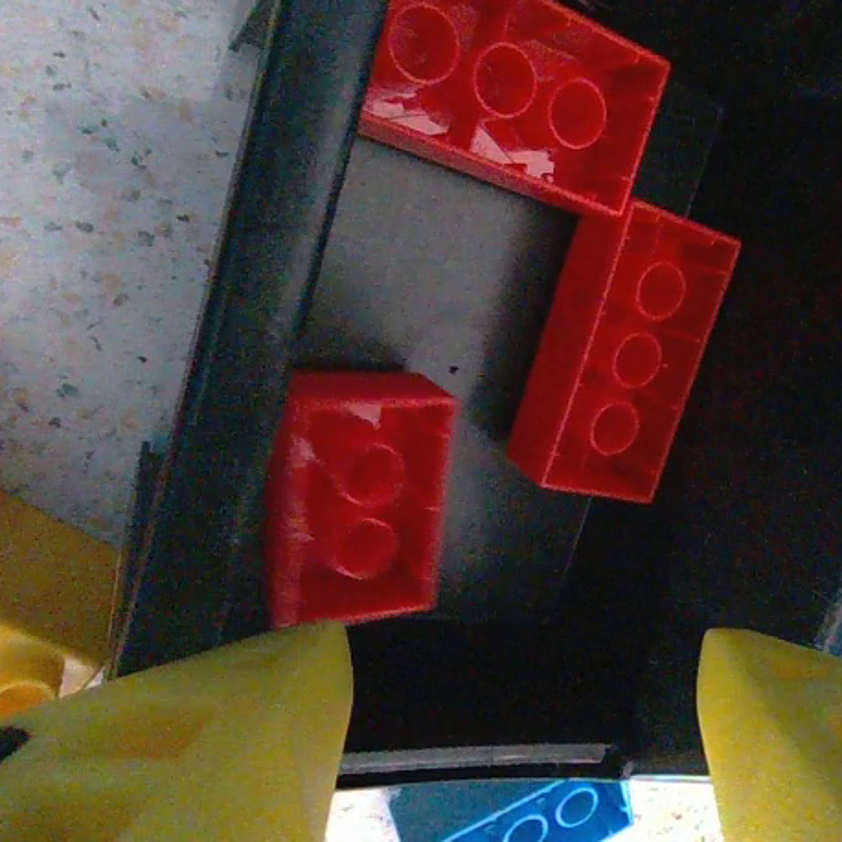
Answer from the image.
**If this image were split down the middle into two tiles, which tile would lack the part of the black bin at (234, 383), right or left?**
right

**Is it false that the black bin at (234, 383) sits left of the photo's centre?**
no

